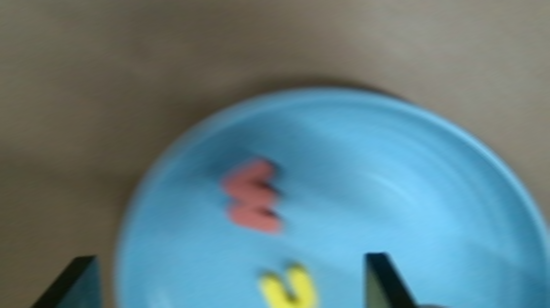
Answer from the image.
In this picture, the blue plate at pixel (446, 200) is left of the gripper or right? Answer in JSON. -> {"estimate": "right"}
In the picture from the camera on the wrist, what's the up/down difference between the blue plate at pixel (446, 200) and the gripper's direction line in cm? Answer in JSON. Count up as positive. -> {"up_cm": 0.6}
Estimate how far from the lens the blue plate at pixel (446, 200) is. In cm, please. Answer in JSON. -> {"estimate_cm": 20.8}
